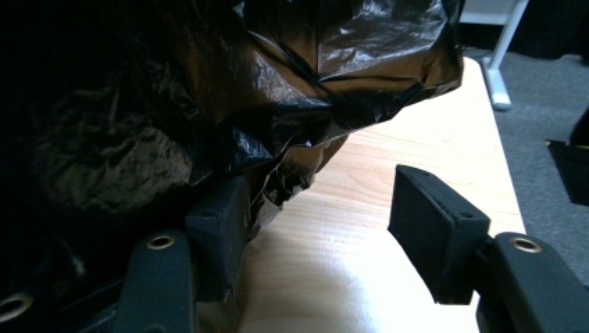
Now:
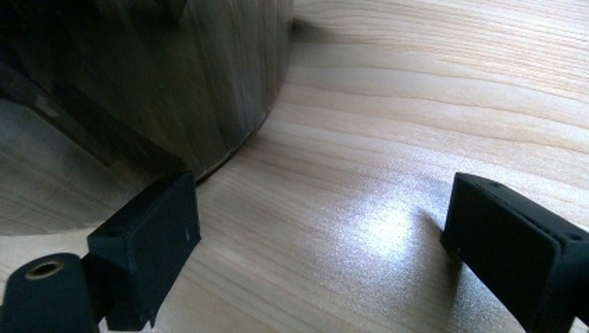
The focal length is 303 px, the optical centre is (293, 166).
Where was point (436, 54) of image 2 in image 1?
[350, 291]
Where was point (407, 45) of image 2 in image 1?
[326, 283]
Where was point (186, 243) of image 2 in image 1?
on the gripper
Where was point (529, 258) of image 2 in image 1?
on the gripper
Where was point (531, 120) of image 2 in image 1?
out of view
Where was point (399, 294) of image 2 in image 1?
out of view
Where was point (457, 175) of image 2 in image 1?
on the gripper
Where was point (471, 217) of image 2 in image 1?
on the gripper
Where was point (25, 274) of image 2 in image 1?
on the gripper
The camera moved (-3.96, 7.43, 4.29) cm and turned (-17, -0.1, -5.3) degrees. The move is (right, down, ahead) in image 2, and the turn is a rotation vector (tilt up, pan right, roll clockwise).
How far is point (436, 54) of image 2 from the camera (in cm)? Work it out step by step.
Match in image 1: (350, 291)
Lens distortion: small
With the camera's turn undone = (350, 291) rotated by (17, 0.1, 5.3) degrees = (339, 199)
Parallax in y = 199 - 54 = 145 px
Pixels from centre = 199 - 166 = 33 px
Depth = (focal length · move down - pixels from centre · move ahead) / parallax = (303 · 7.43 - 33 · 4.29) / 145 = (2251.29 - 141.57) / 145 = 2109.72 / 145 = 14.5 cm
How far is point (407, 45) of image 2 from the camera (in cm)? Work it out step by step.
Match in image 1: (326, 283)
Lens distortion: small
With the camera's turn undone = (326, 283) rotated by (17, 0.1, 5.3) degrees = (318, 190)
Parallax in y = 190 - 45 = 145 px
Pixels from centre = 190 - 166 = 24 px
Depth = (focal length · move down - pixels from centre · move ahead) / parallax = (303 · 7.43 - 24 · 4.29) / 145 = (2251.29 - 102.96) / 145 = 2148.33 / 145 = 14.8 cm
